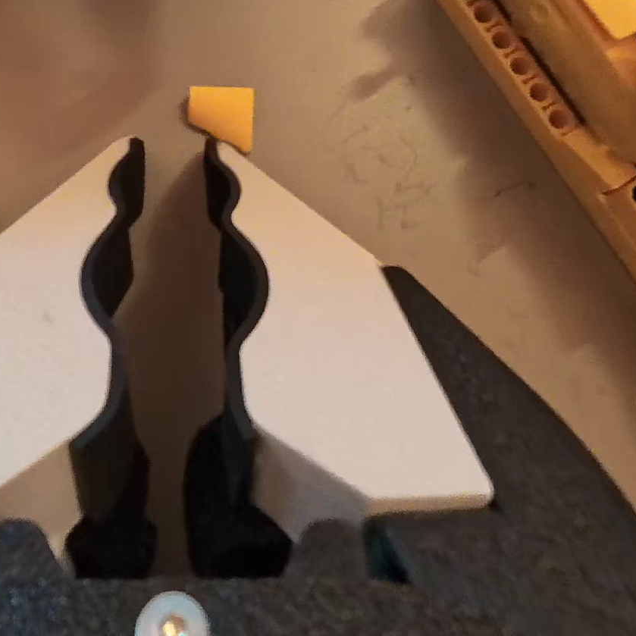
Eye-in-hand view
### From the camera's point of view, is the point at (245, 430) or the point at (565, 103) farther away? Use a full sentence.
Ranking the point at (565, 103) and the point at (245, 430) by depth, the farther comes out as the point at (565, 103).

### Could you estimate how far the point at (66, 470) is from the camera? (in millimeters) Use a full sentence.
From the lens, the point at (66, 470) is about 67 mm away.

### Report the depth value at the point at (368, 79). (in millimeters) Use a full sentence.
The distance between the lens and the point at (368, 79) is 158 mm.

### I'd like to know the distance between the point at (421, 206) and the point at (66, 470). (in millimeters) Use a full sentence.
The vector from the point at (421, 206) to the point at (66, 470) has a length of 119 mm.

